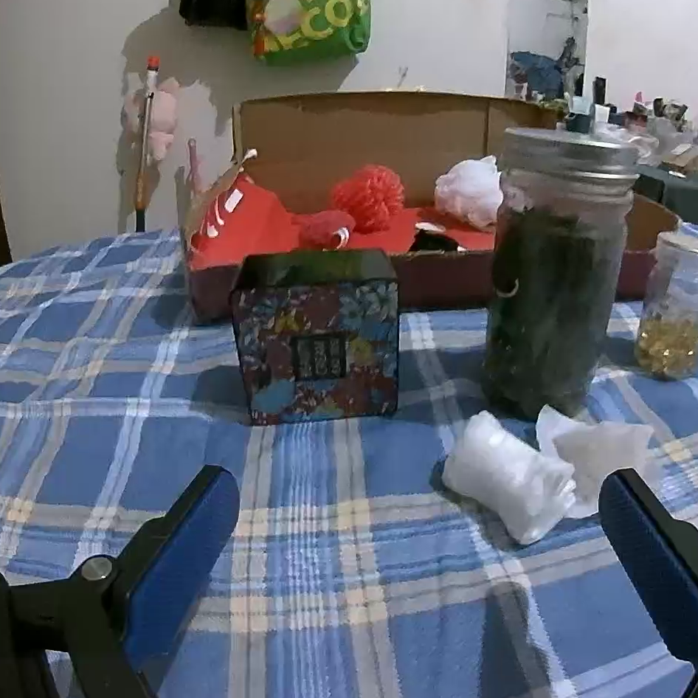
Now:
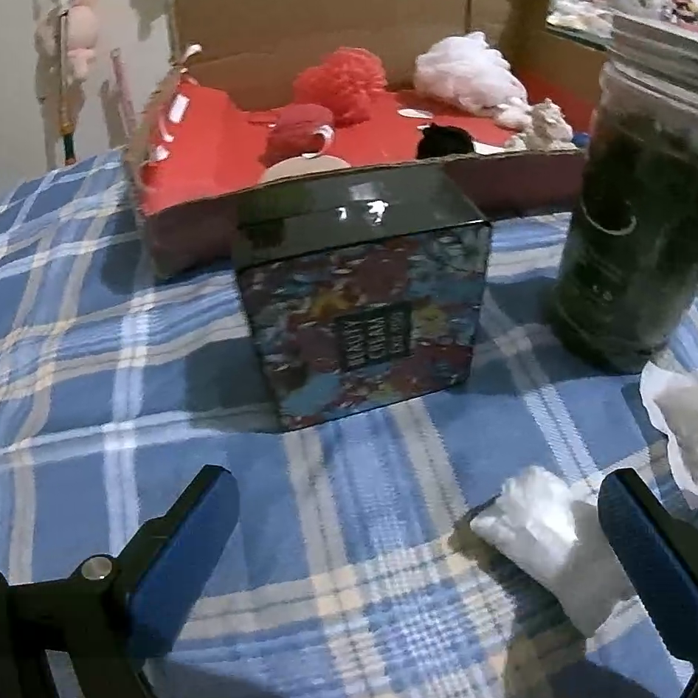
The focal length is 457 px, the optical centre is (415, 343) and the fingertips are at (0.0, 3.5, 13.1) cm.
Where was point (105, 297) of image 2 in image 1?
[152, 328]
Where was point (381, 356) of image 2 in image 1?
[324, 373]
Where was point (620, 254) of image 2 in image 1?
[519, 317]
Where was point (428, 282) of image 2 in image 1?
[355, 319]
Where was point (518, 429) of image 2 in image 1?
[424, 447]
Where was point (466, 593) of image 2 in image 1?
[344, 542]
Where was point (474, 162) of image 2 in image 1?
[439, 257]
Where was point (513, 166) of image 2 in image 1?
[475, 263]
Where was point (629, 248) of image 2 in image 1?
[525, 311]
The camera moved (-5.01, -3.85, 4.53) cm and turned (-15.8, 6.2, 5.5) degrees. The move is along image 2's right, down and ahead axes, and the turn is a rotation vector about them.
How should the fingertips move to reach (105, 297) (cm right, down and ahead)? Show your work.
In image 1: (152, 328)
Lens distortion: too large to triangulate
Estimated depth ≈ 18.9 cm
Right of the camera ≈ -15.5 cm
Down from the camera ≈ -2.3 cm
Offset = (right, down, depth) - fingertips = (-15.5, -2.3, 18.9) - (0.0, 3.5, 13.1) = (-15.5, -5.8, 5.8) cm
Would the fingertips close on that exact spot? no
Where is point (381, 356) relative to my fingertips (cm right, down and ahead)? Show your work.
In image 1: (324, 373)
Lens distortion: small
With the camera's turn undone = (324, 373) rotated by (15.8, -6.2, -5.5) degrees = (266, 256)
Parallax in x = 266 - 381 = -115 px
Pixels from centre = 266 - 415 = -149 px
Depth = (focal length · move right - pixels from centre · move ahead) / parallax = (457 · (-5.01) - (-149) · 4.53) / (-115) = (-2289.57 - (-674.97)) / (-115) = -1614.6 / (-115) = 14.0 cm
Right of the camera = (x - centre x) · depth / focal length = (381 - 415) · 14.0 / 457 = -1.0 cm
Down from the camera = (y - centre y) · depth / focal length = (356 - 343) · 14.0 / 457 = 0.4 cm
Offset = (right, down, depth) - fingertips = (-1.0, 0.4, 14.0) - (0.0, 3.5, 13.1) = (-1.0, -3.1, 0.9) cm
Would the fingertips close on that exact spot? no
